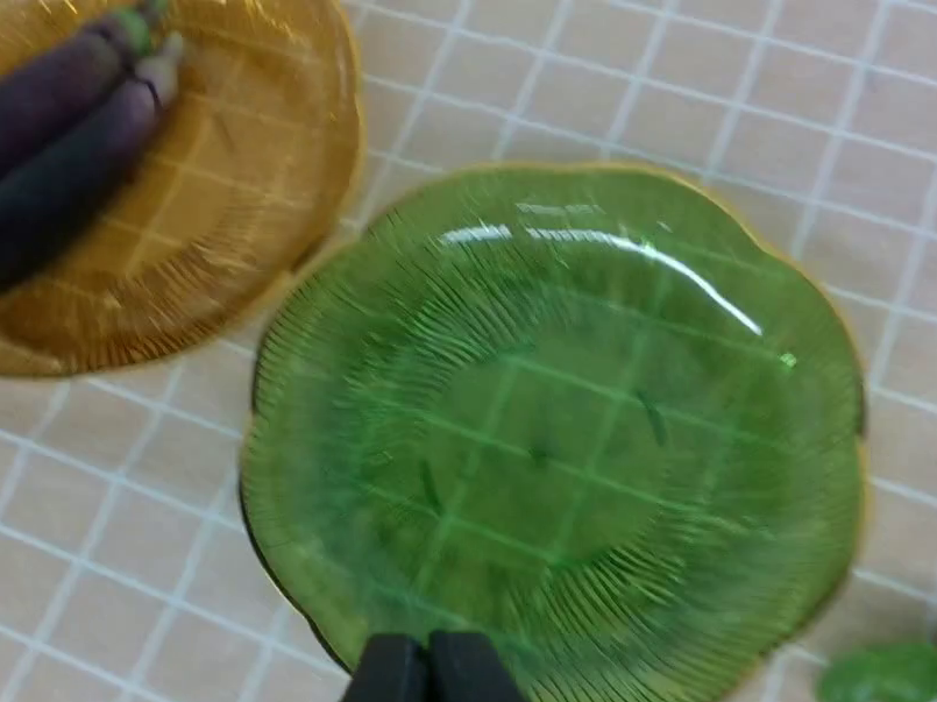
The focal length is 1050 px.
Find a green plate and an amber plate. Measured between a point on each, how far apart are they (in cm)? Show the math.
Green plate: pixel (556, 455), depth: about 45.5 cm
Amber plate: pixel (220, 217), depth: about 50.8 cm
Offset in the image plane: about 19.1 cm
Depth offset = 50.8 - 45.5 = 5.3 cm
Straight-line distance = sqrt(offset in the image plane^2 + depth offset^2) = sqrt(19.1^2 + 5.3^2) = 19.8 cm
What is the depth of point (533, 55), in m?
0.523
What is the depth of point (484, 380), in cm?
47.0
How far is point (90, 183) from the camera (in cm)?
49.2
